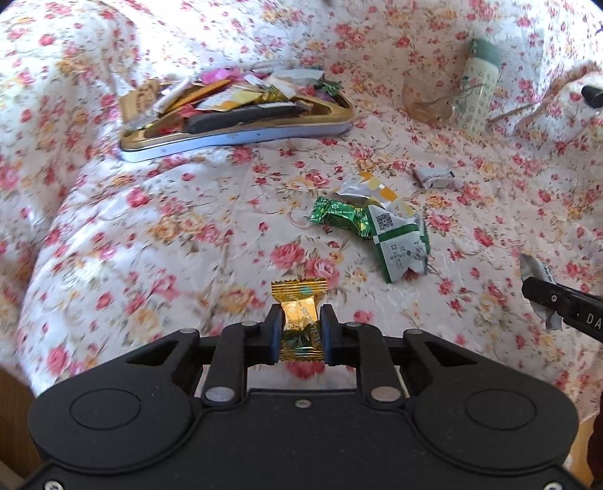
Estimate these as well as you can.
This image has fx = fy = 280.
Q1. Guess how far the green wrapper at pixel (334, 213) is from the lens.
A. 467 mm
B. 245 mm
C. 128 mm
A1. B

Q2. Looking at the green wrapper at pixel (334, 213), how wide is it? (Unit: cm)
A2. 2.2 cm

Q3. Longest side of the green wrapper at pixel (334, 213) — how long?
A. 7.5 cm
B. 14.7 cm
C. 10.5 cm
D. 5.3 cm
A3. D

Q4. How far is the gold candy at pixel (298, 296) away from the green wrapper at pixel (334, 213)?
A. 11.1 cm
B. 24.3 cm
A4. A

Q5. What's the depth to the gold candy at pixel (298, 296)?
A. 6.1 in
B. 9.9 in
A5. A

